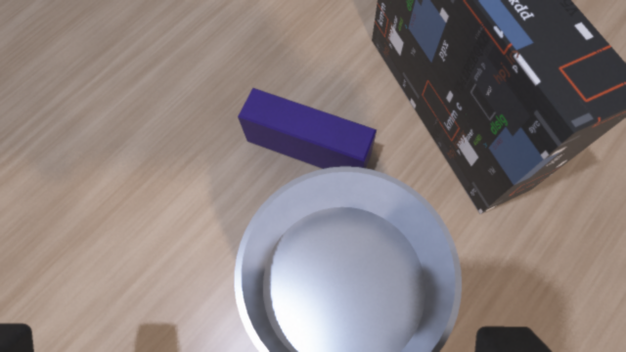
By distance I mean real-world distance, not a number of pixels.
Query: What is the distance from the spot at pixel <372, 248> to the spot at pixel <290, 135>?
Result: 56 mm
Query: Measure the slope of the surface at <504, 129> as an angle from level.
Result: 90 degrees
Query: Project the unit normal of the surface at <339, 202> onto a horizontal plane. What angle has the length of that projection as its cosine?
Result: 10 degrees
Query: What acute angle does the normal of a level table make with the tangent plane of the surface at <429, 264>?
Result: 7 degrees
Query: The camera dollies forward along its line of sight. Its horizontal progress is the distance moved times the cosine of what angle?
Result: 69 degrees
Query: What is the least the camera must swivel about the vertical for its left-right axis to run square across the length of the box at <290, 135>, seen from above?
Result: 63 degrees
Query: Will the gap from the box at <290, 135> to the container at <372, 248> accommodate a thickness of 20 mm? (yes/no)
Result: No
